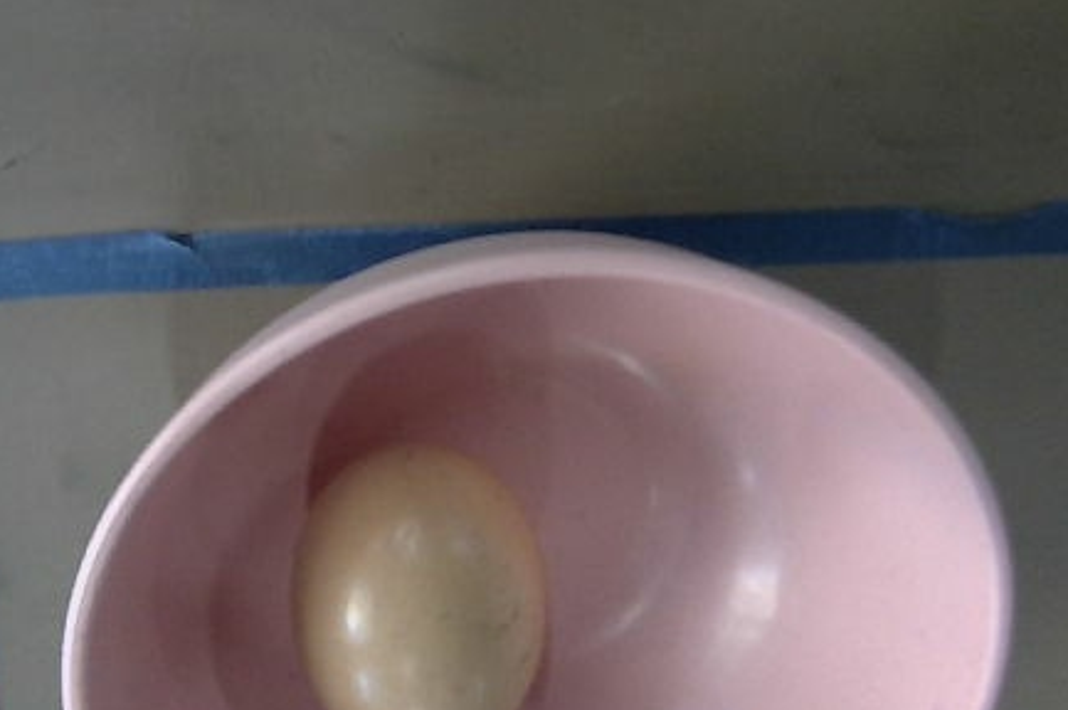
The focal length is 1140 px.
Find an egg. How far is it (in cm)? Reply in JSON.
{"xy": [420, 570], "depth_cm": 18.0}
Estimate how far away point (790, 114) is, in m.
0.186
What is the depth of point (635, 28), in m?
0.179
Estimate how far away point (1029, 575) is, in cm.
22.9
